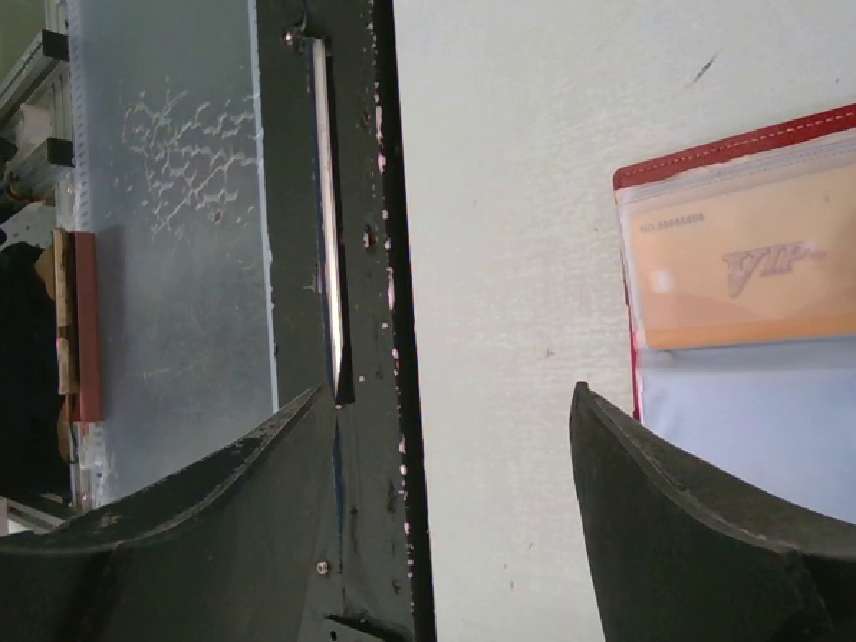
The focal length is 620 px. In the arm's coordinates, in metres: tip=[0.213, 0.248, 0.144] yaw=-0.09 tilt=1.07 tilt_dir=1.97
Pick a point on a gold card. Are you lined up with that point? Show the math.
Gold card: at (761, 260)
Where the gripper would land if it went straight down: (660, 373)
Offset right in the picture: about 0.039 m
Offset up in the picture: about 0.042 m
Picture right, in the arm's axes = (cos(yaw), sin(yaw)) = (cos(-0.09), sin(-0.09)) = (0.996, -0.090)
Picture up, in the arm's axes = (-sin(yaw), cos(yaw)) = (0.090, 0.996)
Move = offset right * picture right + offset up * picture up = 0.039 * (0.996, -0.090) + 0.042 * (0.090, 0.996) = (0.043, 0.038) m
Goal = tip + move = (0.213, 0.248) + (0.043, 0.038) = (0.256, 0.286) m
Length of the move = sqrt(0.043^2 + 0.038^2) = 0.057 m
Lined up (within 0.02 m)? 0.057 >= 0.02, so no
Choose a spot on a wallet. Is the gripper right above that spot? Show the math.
Wallet: at (792, 382)
Where the gripper would land if it went straight down: (660, 373)
Offset right in the picture: about 0.047 m
Offset up in the picture: about -0.001 m
Picture right, in the arm's axes = (cos(yaw), sin(yaw)) = (cos(-0.09), sin(-0.09)) = (0.996, -0.090)
Picture up, in the arm's axes = (-sin(yaw), cos(yaw)) = (0.090, 0.996)
Move = offset right * picture right + offset up * picture up = 0.047 * (0.996, -0.090) + (-0.001) * (0.090, 0.996) = (0.047, -0.005) m
Goal = tip + move = (0.213, 0.248) + (0.047, -0.005) = (0.260, 0.243) m
Length of the move = sqrt(0.047^2 + (-0.005)^2) = 0.047 m
Lined up (within 0.02 m)? 0.047 >= 0.02, so no
